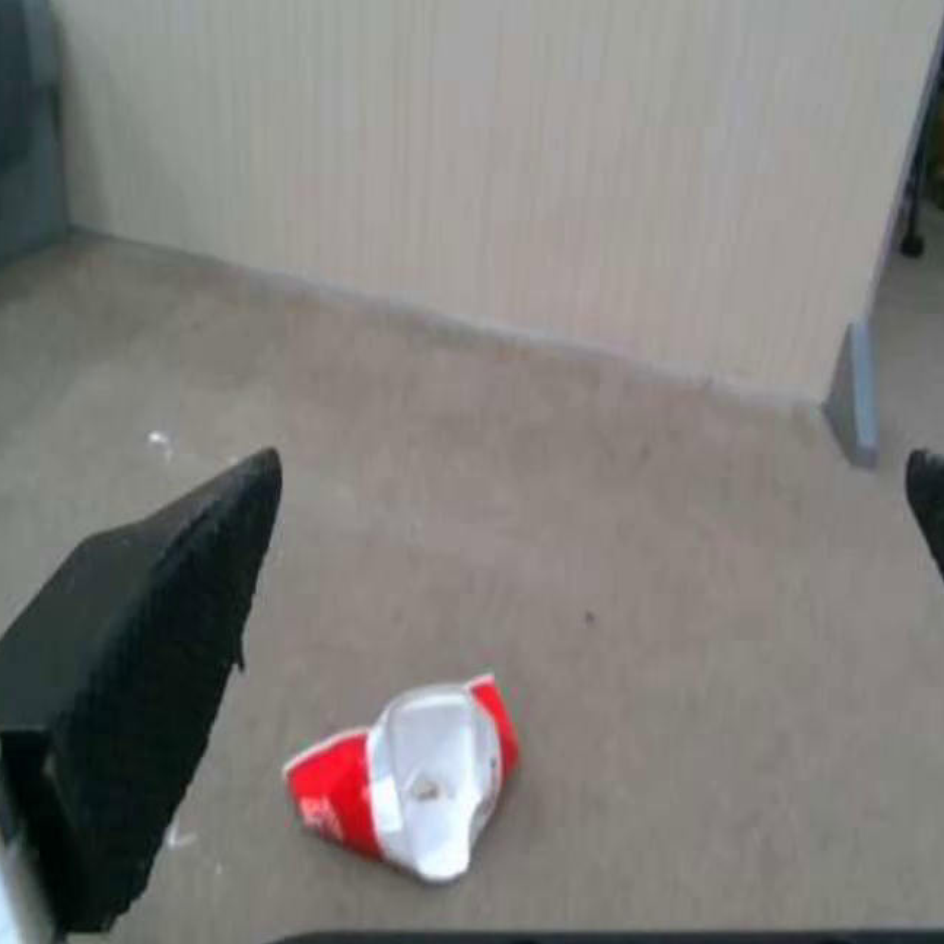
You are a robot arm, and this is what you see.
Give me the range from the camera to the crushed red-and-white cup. 44 cm.
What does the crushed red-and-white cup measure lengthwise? 14 cm.
